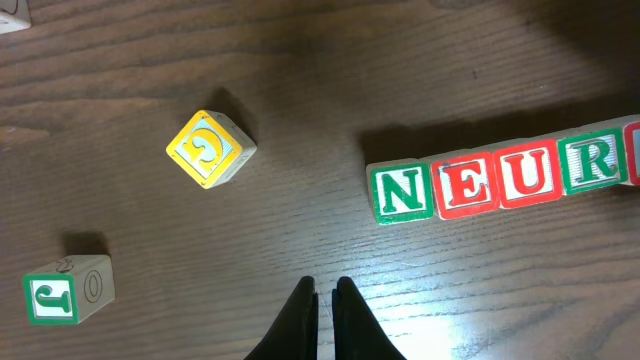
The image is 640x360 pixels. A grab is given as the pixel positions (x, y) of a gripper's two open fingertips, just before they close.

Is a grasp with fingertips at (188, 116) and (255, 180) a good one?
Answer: Yes

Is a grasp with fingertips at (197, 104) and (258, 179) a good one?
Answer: Yes

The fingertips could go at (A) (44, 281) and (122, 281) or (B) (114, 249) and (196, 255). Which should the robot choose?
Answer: A

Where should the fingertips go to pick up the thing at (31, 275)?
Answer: [[82, 243], [101, 317]]

